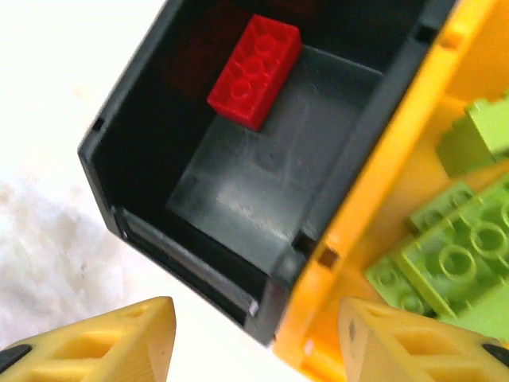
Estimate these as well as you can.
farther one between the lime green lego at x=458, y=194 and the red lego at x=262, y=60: the red lego
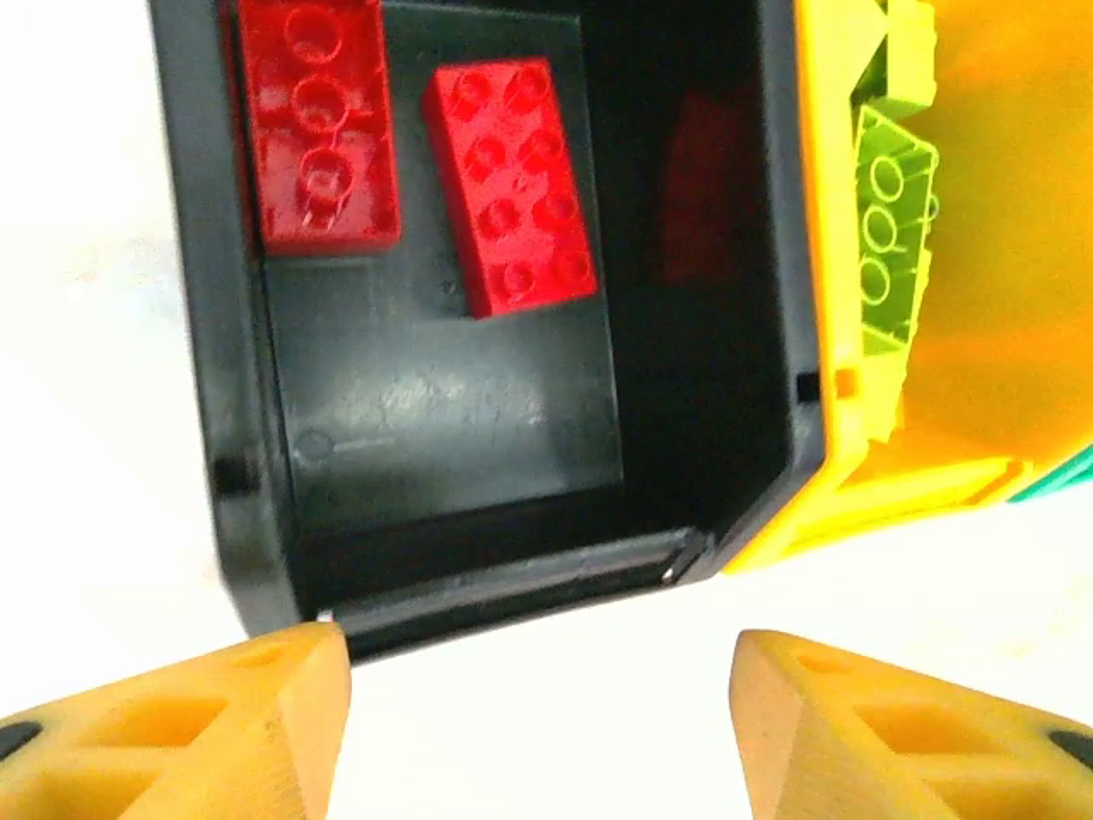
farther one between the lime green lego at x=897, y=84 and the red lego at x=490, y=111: the lime green lego
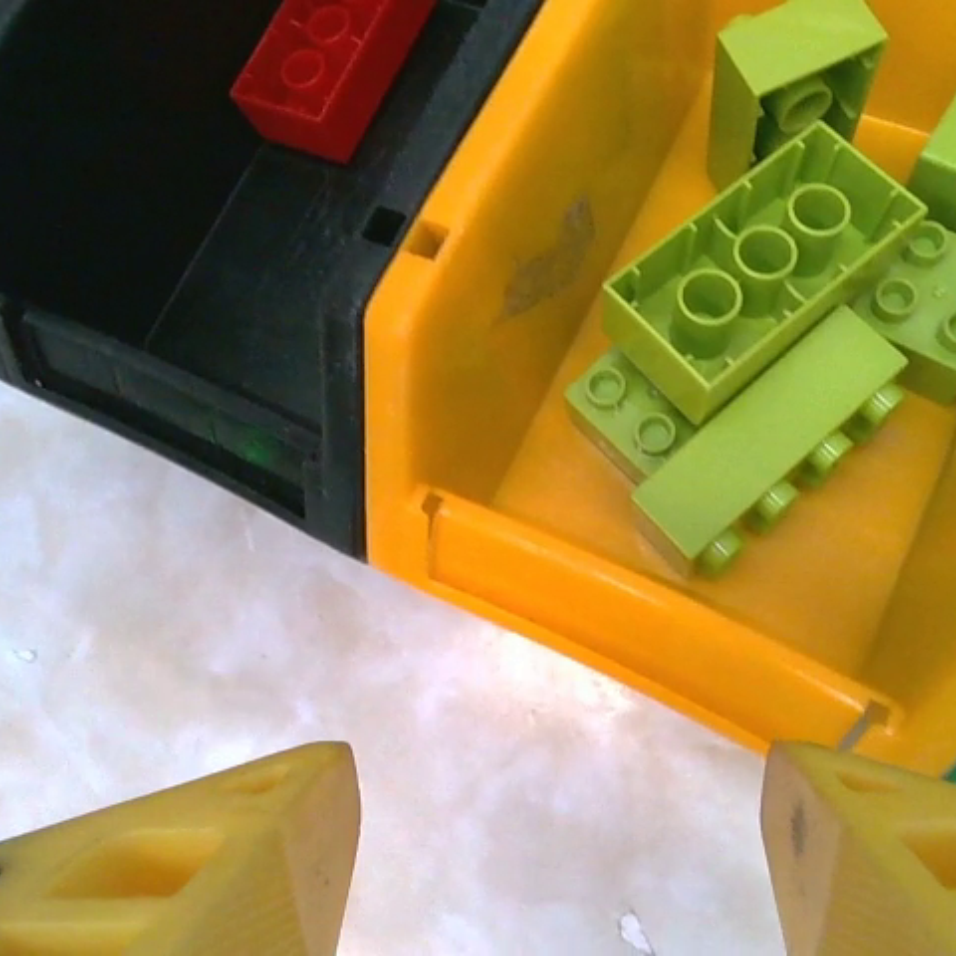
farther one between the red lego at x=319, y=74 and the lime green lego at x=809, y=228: the red lego
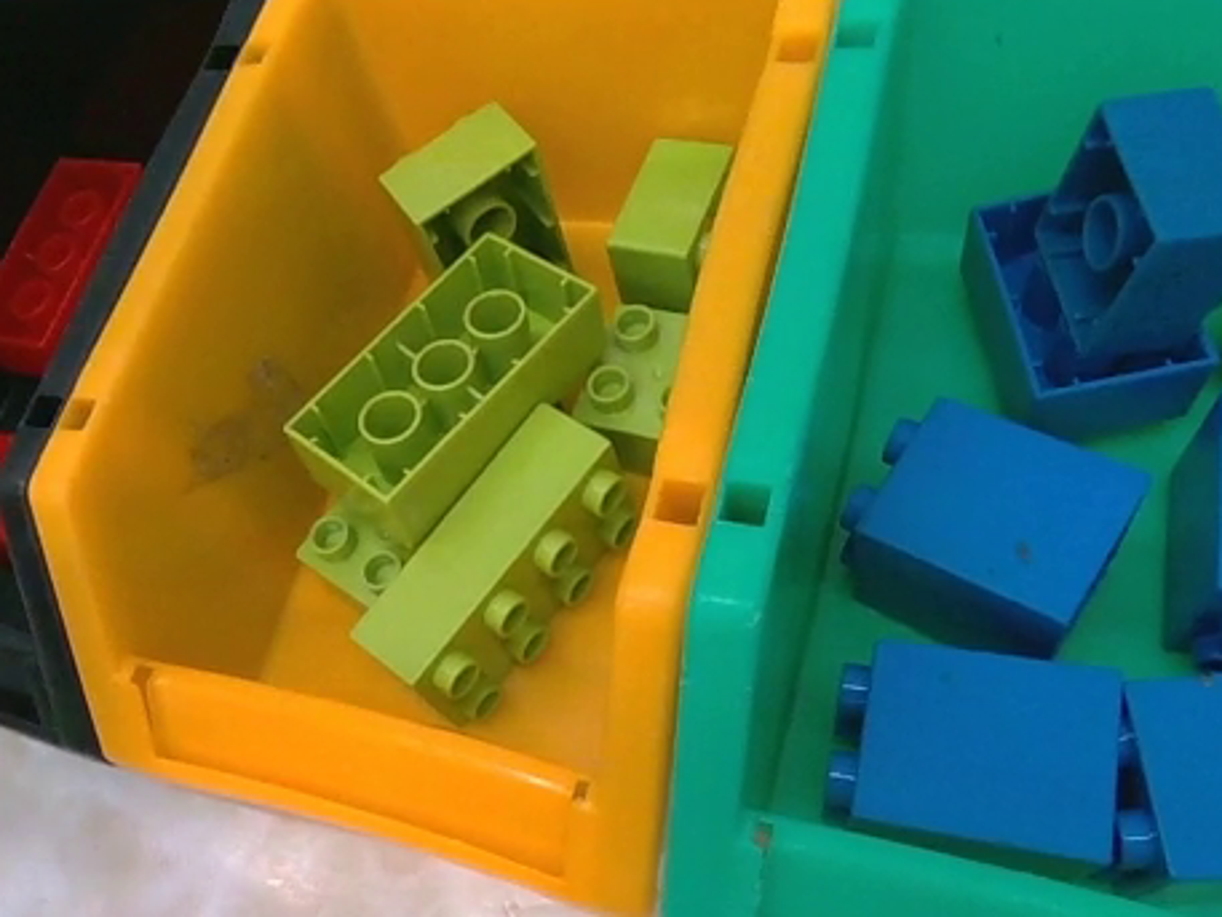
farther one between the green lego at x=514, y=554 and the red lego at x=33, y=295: the red lego
